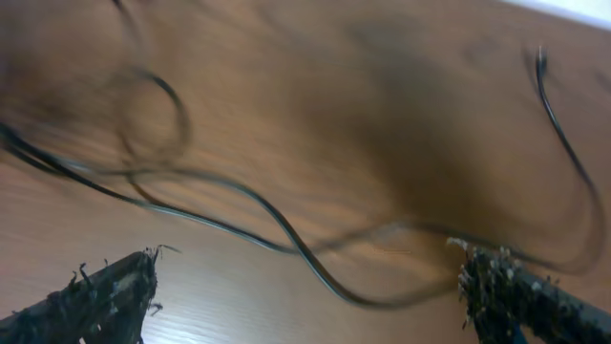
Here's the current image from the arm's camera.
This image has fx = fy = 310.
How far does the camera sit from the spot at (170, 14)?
32.3 cm.
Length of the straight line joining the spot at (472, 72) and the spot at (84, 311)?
40.8 cm.
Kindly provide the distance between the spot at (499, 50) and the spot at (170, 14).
38.0 cm.
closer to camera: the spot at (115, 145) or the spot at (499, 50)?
The spot at (115, 145).
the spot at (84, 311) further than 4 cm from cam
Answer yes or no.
Yes.
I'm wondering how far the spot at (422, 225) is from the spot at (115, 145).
30.9 cm.
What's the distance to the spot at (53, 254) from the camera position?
26.6 cm.
